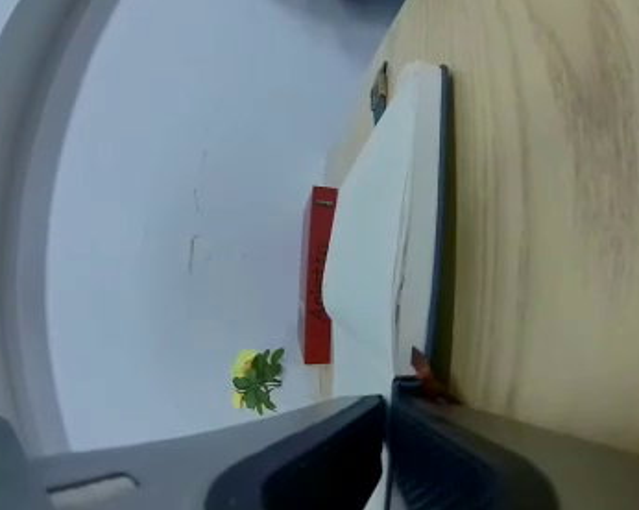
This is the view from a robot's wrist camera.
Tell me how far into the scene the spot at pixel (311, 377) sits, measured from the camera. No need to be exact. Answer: The depth is 47 cm.
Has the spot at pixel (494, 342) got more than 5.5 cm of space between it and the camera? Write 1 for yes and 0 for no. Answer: 1
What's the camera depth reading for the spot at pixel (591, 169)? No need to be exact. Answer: Roughly 5 cm.
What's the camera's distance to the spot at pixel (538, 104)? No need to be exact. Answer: Somewhere near 7 cm.
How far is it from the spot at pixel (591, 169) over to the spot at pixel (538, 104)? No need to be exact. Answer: Straight line: 3 cm.
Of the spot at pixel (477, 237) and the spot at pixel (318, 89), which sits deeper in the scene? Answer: That's the spot at pixel (318, 89).
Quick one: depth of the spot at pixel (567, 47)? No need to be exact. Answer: I'd say 5 cm.
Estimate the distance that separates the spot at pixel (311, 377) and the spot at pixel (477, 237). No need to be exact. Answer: 44 cm or so.
